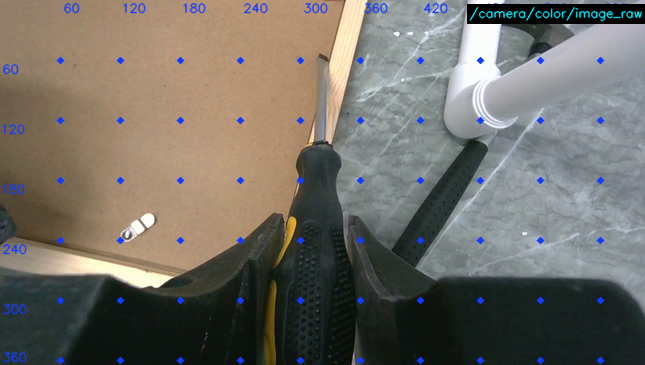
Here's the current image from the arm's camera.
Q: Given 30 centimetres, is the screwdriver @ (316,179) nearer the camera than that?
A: Yes.
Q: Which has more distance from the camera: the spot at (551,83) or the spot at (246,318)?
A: The spot at (551,83).
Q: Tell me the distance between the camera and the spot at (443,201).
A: 22.7 centimetres.
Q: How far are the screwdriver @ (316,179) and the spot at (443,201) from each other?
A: 12.5 centimetres.
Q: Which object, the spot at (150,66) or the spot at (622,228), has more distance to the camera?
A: The spot at (622,228).
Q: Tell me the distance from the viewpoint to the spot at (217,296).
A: 6.3 centimetres.
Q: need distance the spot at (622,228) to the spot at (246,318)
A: 31.2 centimetres.
